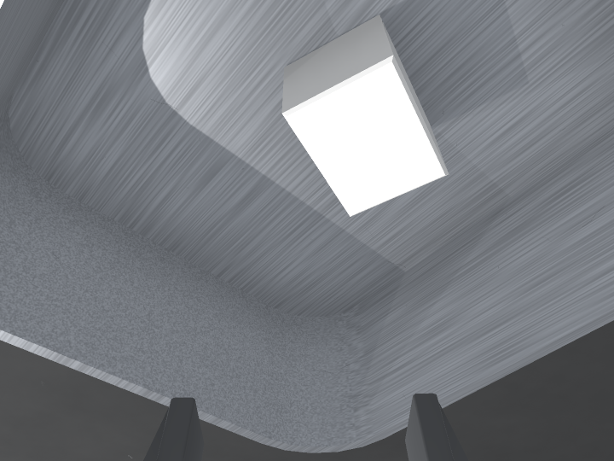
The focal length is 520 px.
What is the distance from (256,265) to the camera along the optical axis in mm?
296

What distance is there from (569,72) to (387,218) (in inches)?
4.18

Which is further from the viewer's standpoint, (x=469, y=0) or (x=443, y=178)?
(x=443, y=178)

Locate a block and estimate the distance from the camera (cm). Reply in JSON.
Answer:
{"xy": [362, 119], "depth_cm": 18.8}

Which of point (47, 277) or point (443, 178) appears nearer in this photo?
point (47, 277)

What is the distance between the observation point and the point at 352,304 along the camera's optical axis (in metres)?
0.319

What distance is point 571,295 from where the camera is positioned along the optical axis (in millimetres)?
211

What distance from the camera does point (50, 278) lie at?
0.226 meters

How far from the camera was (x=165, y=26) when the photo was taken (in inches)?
8.17

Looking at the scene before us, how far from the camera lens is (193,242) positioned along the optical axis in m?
0.283

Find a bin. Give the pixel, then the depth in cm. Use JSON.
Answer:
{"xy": [250, 242], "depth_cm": 28.4}

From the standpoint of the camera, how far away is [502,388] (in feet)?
1.274

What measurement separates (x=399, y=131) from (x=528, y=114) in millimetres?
81

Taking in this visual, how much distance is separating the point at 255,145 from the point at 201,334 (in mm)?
100

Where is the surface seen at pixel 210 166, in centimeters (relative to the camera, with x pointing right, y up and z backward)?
(-4.7, 3.1, -25.1)

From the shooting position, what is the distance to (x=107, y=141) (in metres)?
0.241

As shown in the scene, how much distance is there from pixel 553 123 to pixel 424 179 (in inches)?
3.12

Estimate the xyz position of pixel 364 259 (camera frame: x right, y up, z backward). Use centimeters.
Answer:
(3.3, -1.7, -29.4)

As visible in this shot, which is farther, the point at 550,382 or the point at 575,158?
the point at 550,382
